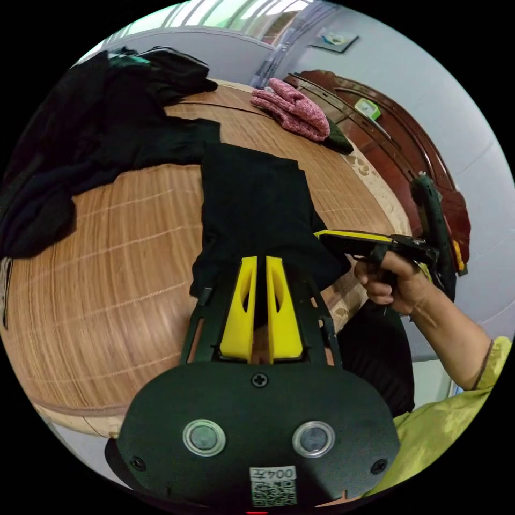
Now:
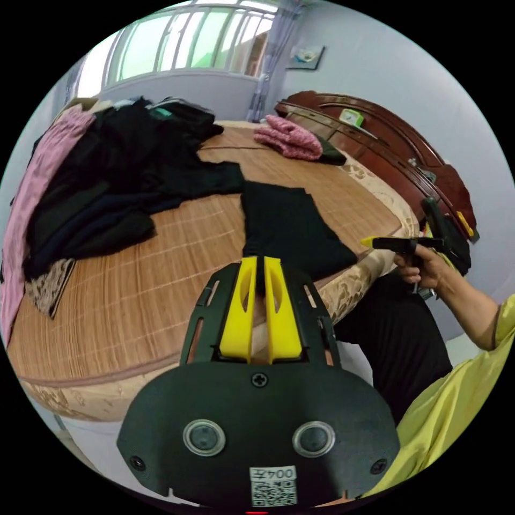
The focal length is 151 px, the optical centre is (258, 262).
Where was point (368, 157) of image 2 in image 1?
[377, 156]
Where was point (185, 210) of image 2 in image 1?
[119, 187]
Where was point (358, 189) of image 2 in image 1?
[359, 186]
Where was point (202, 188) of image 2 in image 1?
[152, 153]
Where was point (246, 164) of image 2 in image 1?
[230, 126]
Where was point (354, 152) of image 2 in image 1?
[362, 144]
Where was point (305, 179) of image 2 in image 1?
[301, 158]
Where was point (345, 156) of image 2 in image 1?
[352, 146]
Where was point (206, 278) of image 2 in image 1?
[124, 315]
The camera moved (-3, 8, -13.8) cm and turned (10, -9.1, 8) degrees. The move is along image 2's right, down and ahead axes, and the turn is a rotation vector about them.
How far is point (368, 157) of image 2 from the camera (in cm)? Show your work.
Match in image 1: (377, 156)
Lens distortion: too large to triangulate
Depth by eye ~ 89.9 cm
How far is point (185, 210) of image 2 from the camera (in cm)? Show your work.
Match in image 1: (119, 187)
Lens distortion: too large to triangulate
Depth by eye ~ 37.6 cm
